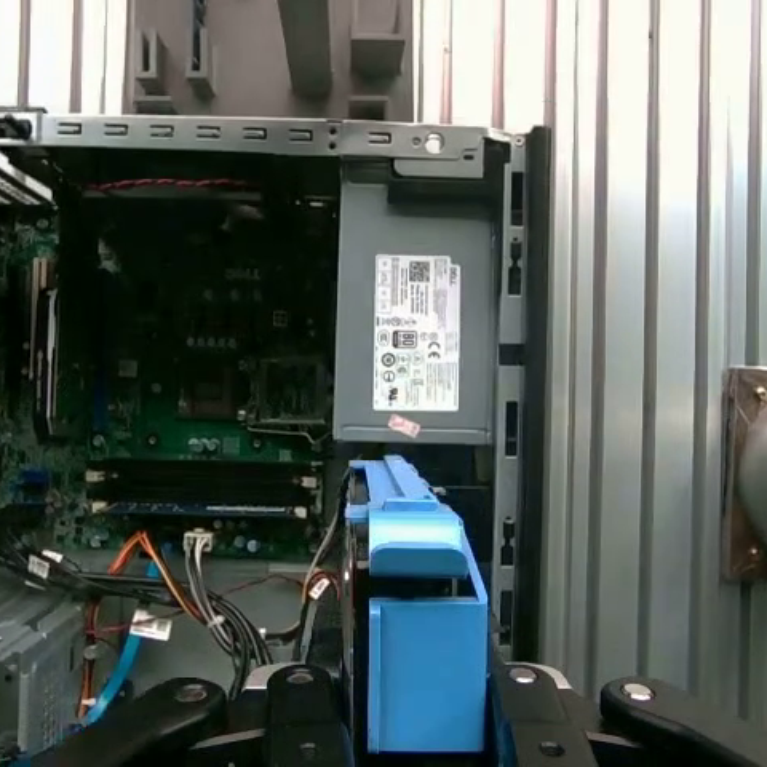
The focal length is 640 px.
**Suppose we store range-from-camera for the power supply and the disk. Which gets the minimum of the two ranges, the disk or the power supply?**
the disk

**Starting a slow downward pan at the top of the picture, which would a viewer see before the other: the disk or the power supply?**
the power supply

